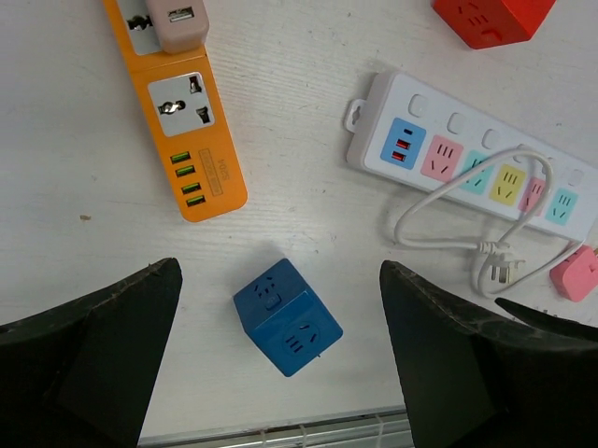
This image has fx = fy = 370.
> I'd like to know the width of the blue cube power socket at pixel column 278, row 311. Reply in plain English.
Something like 5.7 cm.
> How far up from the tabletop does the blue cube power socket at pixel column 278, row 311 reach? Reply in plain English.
It's 6.0 cm tall.
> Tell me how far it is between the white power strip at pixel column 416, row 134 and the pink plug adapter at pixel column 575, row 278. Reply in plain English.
About 31.5 cm.
